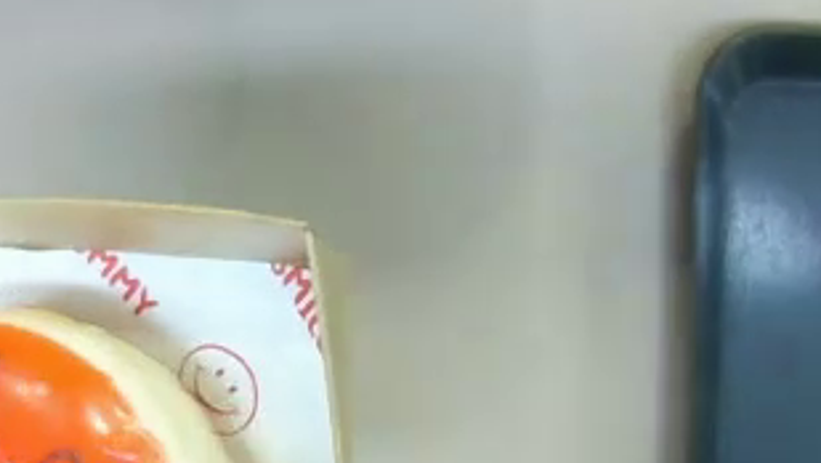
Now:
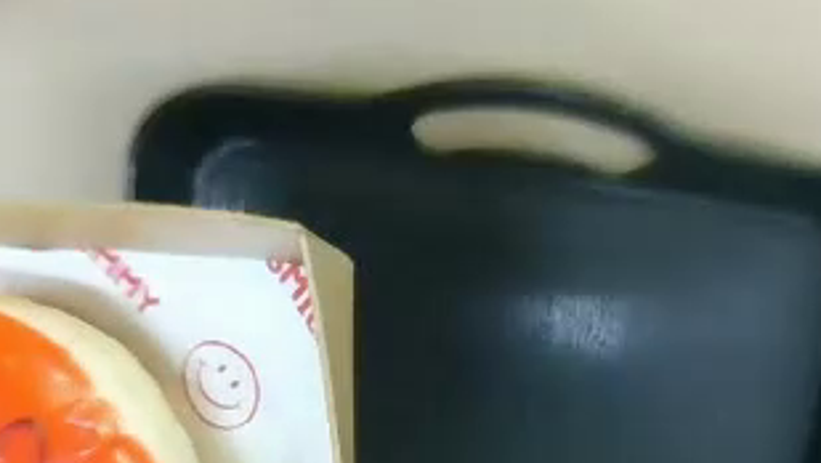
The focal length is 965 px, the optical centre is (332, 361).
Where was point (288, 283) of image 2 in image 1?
moved
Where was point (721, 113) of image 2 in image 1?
out of view
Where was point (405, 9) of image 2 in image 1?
out of view
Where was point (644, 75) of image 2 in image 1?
out of view
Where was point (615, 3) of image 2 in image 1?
out of view
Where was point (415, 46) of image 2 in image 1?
out of view
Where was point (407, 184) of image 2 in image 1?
out of view
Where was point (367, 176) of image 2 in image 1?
out of view
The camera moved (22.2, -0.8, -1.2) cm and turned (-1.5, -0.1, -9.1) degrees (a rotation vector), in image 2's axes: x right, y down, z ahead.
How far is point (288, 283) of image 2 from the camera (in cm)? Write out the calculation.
Match in image 1: it moved, so can't triangulate
Depth ≈ 15.9 cm
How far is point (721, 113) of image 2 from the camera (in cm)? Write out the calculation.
Match in image 1: out of view, so can't triangulate
Depth ≈ 32.7 cm
